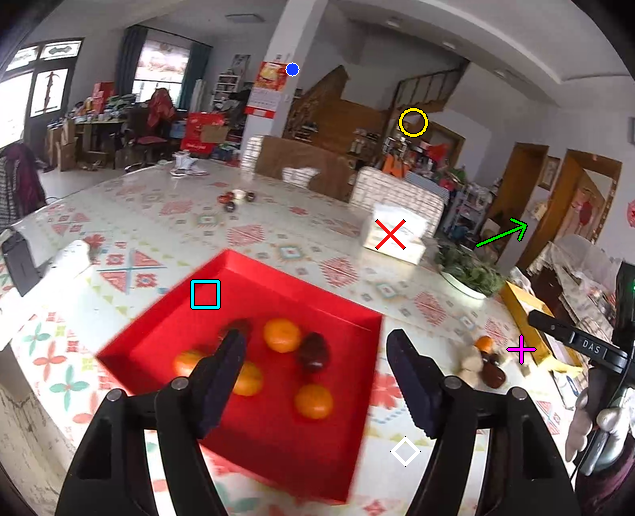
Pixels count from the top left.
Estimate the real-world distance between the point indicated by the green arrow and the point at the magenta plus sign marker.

That's roughly 2998 millimeters.

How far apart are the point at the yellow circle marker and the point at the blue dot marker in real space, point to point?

My estimate is 2965 millimeters.

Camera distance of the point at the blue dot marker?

Close to 2101 millimeters.

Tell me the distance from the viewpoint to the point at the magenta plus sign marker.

Estimated at 380 millimeters.

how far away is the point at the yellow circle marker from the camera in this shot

About 4042 millimeters from the camera.

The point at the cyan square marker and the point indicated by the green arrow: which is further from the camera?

That's the point indicated by the green arrow.

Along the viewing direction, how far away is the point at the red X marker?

The depth is 525 millimeters.

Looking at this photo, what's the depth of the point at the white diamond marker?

The depth is 180 millimeters.

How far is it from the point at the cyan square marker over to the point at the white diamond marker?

~295 millimeters

